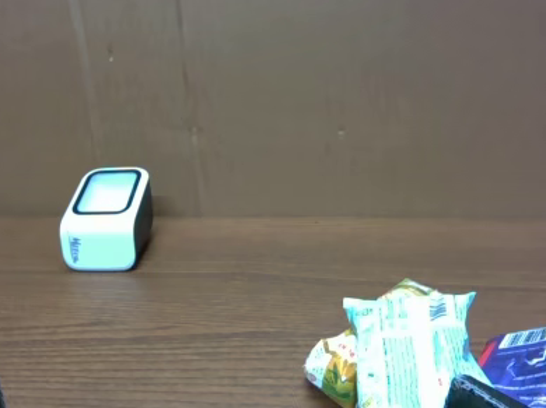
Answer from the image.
If a cursor moved straight across the picture from left to right, would it pass the white barcode scanner @ [108, 215] before the teal packet @ [413, 354]? yes
If the left and right halves of the photo were swapped, would the teal packet @ [413, 354] end up in the right half? no
If the screen darkens row by row starting at the bottom, which of the white barcode scanner @ [108, 215] or the teal packet @ [413, 354] goes dark first? the teal packet
Should a planner that only sees the left half of the picture be able to grasp the white barcode scanner @ [108, 215]? yes
Moving at the same steady speed straight from the camera, which could the gripper reach last, the teal packet @ [413, 354] or the white barcode scanner @ [108, 215]? the white barcode scanner
